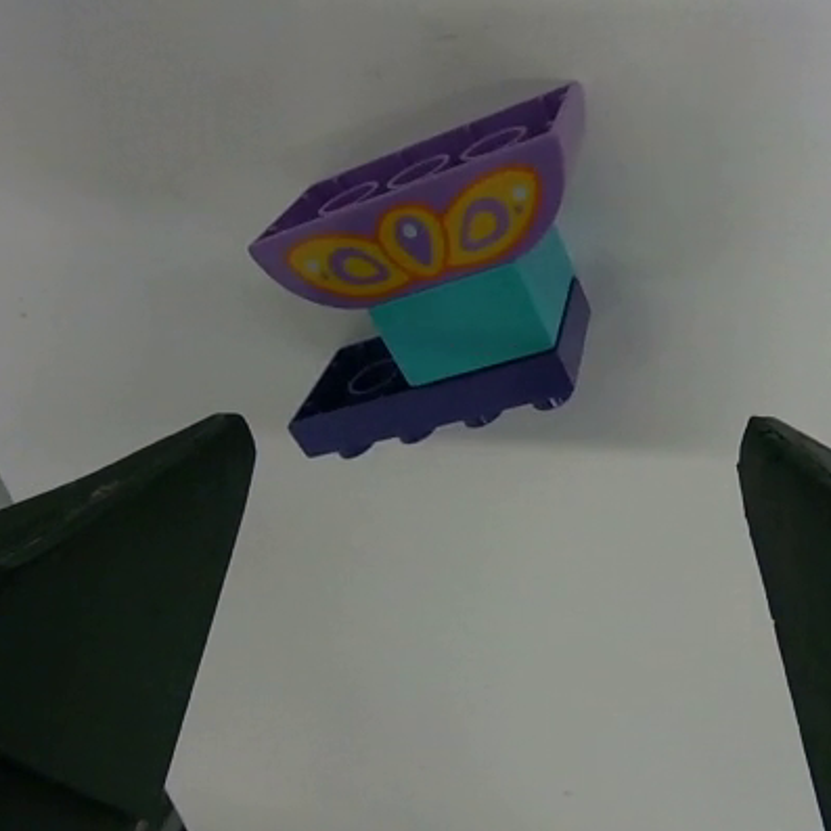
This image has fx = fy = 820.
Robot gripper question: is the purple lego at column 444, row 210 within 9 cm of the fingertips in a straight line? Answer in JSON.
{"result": true}
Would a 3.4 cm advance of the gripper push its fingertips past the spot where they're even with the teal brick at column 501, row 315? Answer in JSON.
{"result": true}
